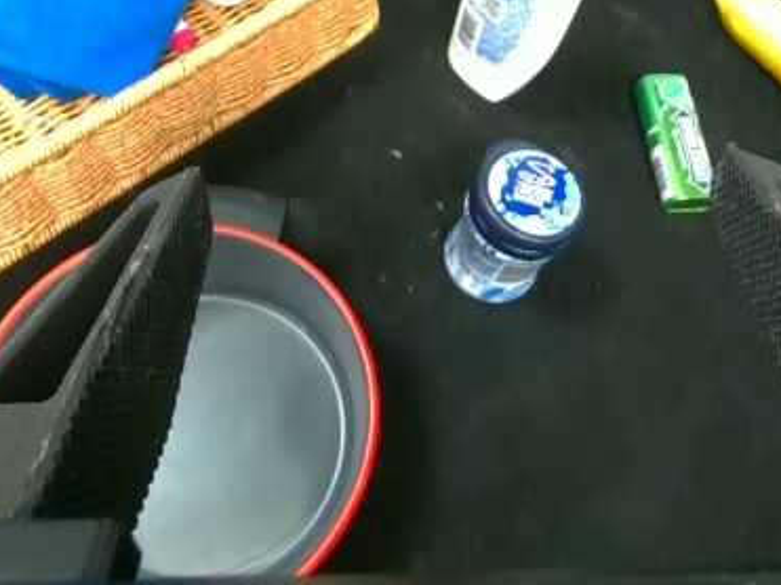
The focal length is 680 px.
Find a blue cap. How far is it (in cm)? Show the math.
Pixel: (525, 207)
Endpoints: (477, 177), (575, 226)
Size in the image = √((575 - 477)² + (226 - 177)²) = 110 px
Actual size ≈ 4.5 cm
Distance from the camera = focal length × actual size / size in the image = 680 × 4.5 / 110 = 27.8 cm
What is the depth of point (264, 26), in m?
0.325
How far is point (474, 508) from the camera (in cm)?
29.8
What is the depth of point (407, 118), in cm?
38.2
